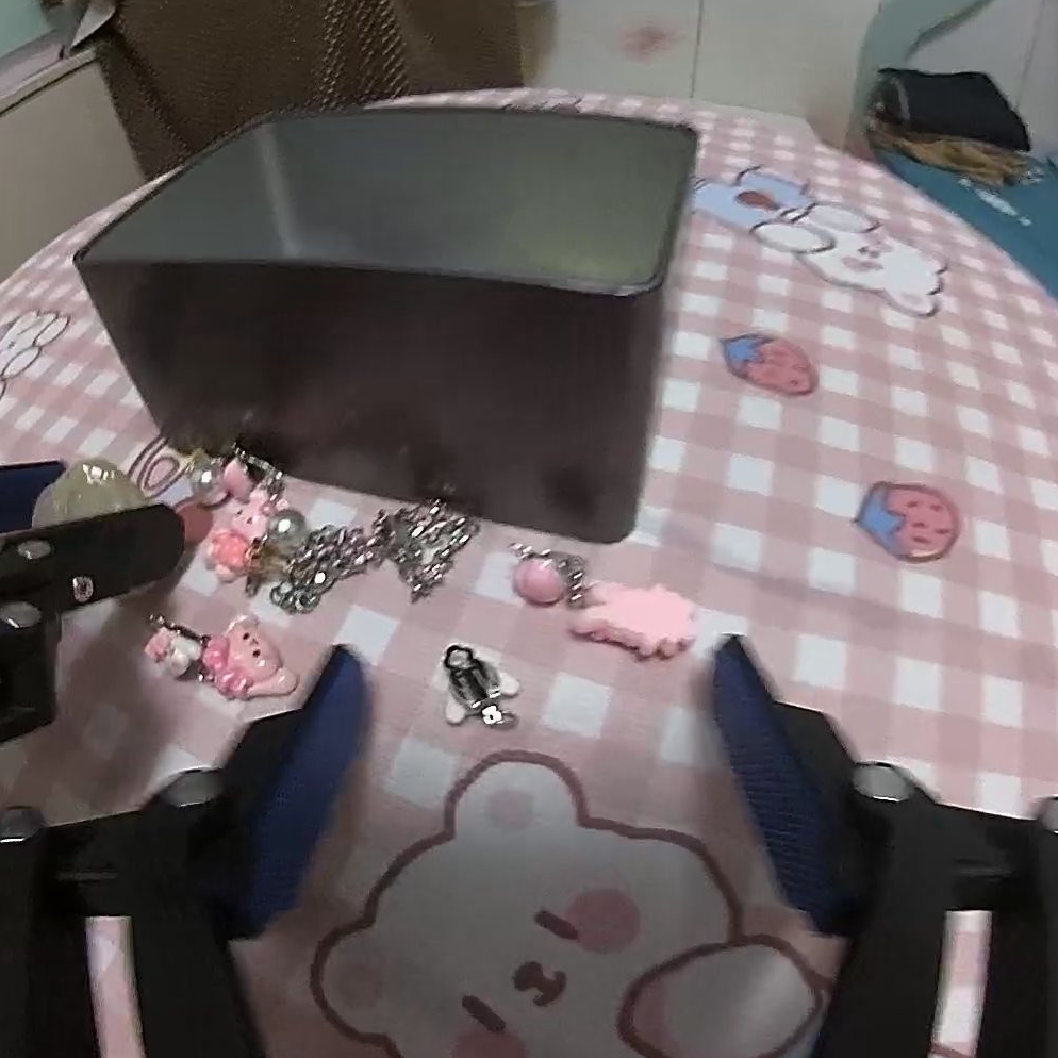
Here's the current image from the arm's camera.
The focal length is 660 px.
Can you estimate how wide the small silver charm actually is? Use inches. Tell me briefly.
=> Something like 0.6 inches.
In this picture, how far from the camera is the small silver charm? Use inches. Tell me briefly.
=> Roughly 5.2 inches from the viewpoint.
